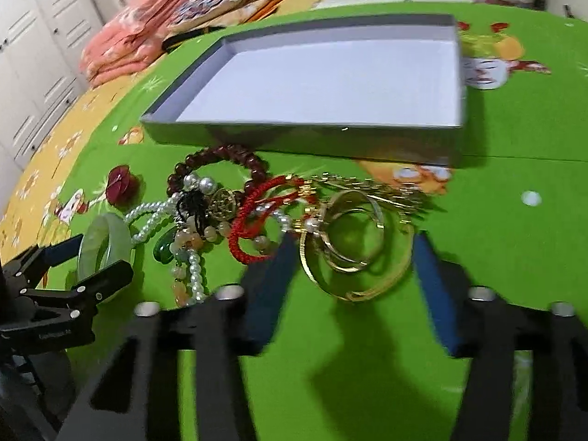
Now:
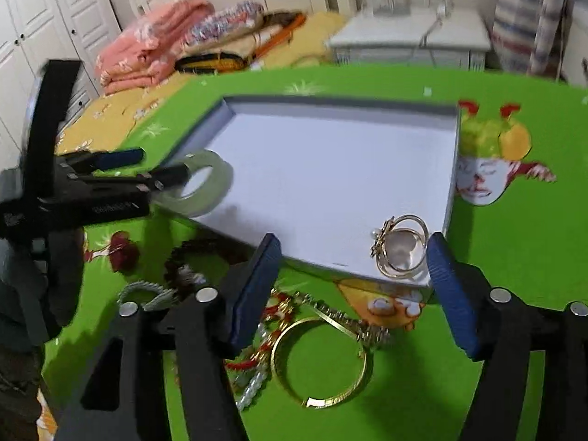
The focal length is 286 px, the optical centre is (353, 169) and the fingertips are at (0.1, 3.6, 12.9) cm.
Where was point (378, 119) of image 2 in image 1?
[380, 36]
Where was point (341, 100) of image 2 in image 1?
[342, 19]
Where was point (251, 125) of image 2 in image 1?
[252, 58]
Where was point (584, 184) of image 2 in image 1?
[580, 79]
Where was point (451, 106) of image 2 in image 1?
[447, 15]
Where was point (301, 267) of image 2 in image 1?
[320, 145]
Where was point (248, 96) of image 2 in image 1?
[248, 32]
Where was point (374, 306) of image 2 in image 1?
[401, 176]
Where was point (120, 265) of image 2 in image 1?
[118, 197]
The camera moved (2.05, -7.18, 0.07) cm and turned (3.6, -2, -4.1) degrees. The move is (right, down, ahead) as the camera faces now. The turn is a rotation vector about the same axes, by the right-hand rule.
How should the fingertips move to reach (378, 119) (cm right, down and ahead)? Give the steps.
In image 1: (380, 36)
Lens distortion: too large to triangulate
Depth by eye ≈ 28.4 cm
Right of the camera = (x - centre x) · depth / focal length = (378 - 353) · 28.4 / 286 = 2.5 cm
Down from the camera = (y - centre y) · depth / focal length = (119 - 169) · 28.4 / 286 = -5.0 cm
From the fingertips = (right, down, depth) - fingertips = (2.5, -5.0, 28.4) - (0.1, 3.6, 12.9) = (2.4, -8.6, 15.5) cm
Would closing now pinch that exact spot? no
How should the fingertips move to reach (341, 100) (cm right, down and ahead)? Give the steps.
In image 1: (342, 19)
Lens distortion: too large to triangulate
Depth by eye ≈ 28.7 cm
Right of the camera ≈ -1.3 cm
Down from the camera ≈ -7.1 cm
From the fingertips = (right, down, depth) - fingertips = (-1.3, -7.1, 28.7) - (0.1, 3.6, 12.9) = (-1.4, -10.7, 15.8) cm
Would closing now pinch that exact spot? no
